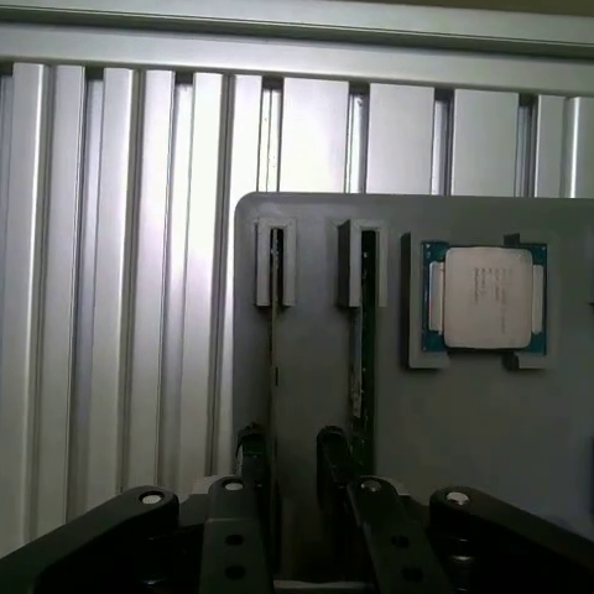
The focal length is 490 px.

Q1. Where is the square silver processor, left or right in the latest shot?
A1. right

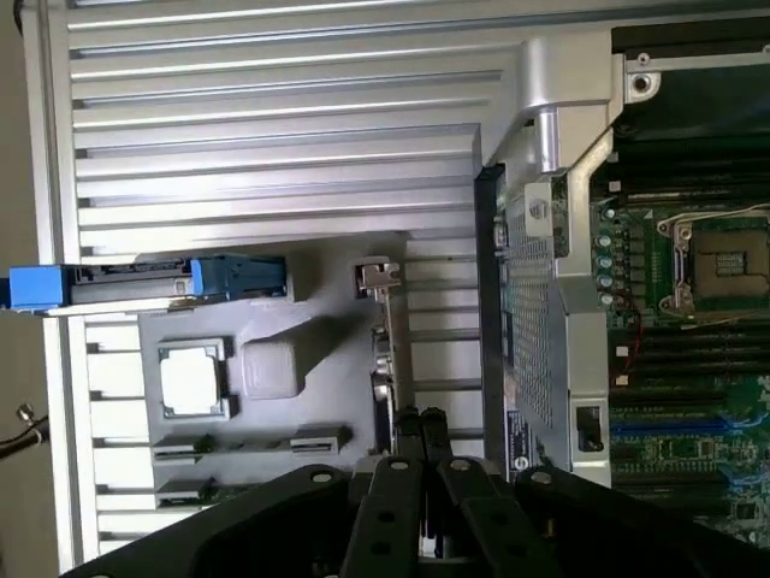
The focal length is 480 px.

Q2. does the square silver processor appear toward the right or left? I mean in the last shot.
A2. left

